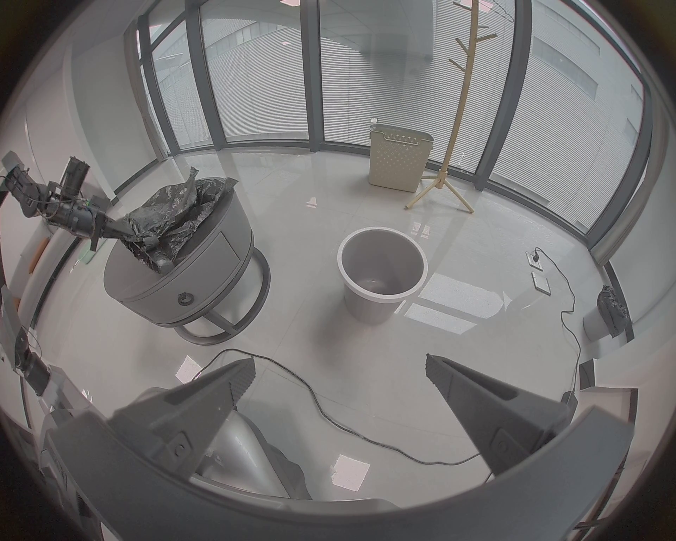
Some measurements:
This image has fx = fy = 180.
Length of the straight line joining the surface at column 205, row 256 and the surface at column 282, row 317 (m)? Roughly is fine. Straight line: 0.34 m.
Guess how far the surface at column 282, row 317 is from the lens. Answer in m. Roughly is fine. Somewhere near 0.61 m.
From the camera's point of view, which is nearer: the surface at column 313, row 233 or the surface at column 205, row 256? The nearer one is the surface at column 205, row 256.
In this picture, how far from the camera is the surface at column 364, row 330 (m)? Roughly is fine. Roughly 0.58 m from the viewpoint.
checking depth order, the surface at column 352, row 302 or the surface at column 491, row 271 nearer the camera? It's the surface at column 352, row 302.
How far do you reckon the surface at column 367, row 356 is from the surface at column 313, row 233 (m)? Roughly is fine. I'd say 0.59 m.
